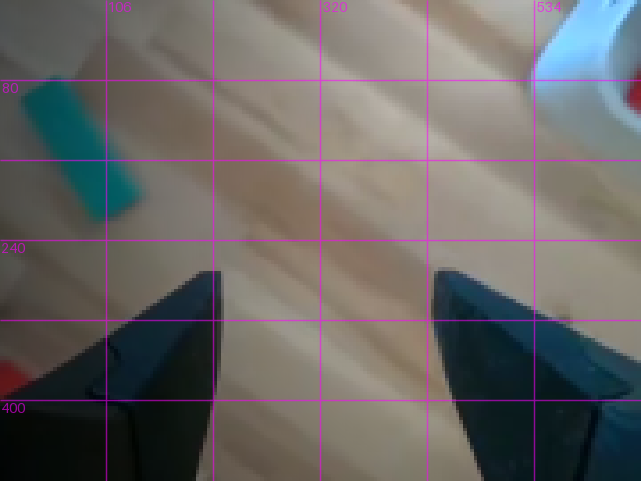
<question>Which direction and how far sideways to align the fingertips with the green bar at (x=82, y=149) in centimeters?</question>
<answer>It comes to 11.2 cm left.</answer>
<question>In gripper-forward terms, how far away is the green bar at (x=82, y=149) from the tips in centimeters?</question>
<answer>Still 16.7 cm.</answer>
